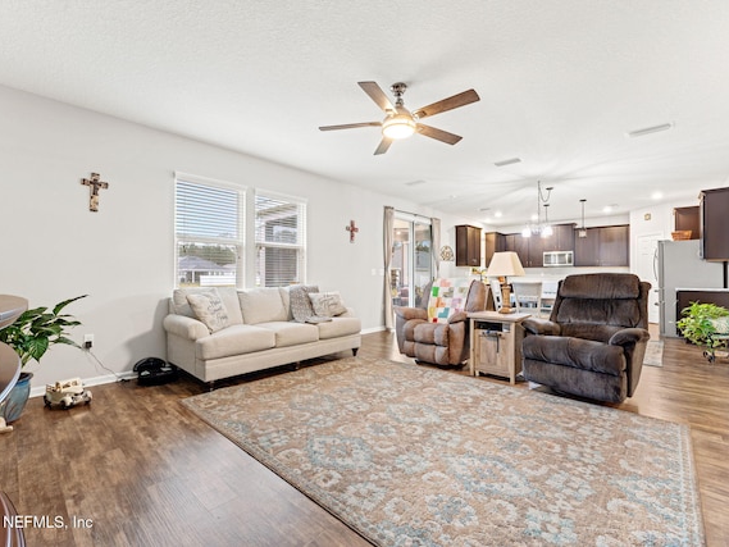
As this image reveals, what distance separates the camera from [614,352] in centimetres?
280

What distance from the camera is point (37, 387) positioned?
125 inches

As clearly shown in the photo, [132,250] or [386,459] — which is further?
[132,250]

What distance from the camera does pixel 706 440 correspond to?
7.73ft

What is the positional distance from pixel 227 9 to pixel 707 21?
115 inches

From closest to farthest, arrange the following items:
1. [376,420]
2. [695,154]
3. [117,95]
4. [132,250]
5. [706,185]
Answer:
[376,420] → [117,95] → [132,250] → [695,154] → [706,185]

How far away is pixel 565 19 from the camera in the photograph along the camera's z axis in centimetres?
223

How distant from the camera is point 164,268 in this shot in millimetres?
3964

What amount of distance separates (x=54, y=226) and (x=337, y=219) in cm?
356

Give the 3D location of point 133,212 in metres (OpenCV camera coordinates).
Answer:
(-2.40, -0.64, 3.74)

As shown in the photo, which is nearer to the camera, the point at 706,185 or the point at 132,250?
the point at 132,250

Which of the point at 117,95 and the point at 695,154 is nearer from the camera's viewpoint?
the point at 117,95

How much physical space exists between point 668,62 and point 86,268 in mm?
5149

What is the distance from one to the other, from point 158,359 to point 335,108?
3050 mm

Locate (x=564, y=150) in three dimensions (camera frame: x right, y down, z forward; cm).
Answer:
(245, -151, 446)

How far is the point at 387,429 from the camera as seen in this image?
8.19ft

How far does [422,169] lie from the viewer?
5313mm

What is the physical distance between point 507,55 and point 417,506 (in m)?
2.90

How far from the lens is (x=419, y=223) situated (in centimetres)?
779

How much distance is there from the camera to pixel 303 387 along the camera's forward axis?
11.2 feet

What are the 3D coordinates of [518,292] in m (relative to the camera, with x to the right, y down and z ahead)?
(3.68, 0.46, 8.71)

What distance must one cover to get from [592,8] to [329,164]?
135 inches

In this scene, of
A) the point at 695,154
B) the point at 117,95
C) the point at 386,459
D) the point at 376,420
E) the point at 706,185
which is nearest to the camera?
the point at 386,459
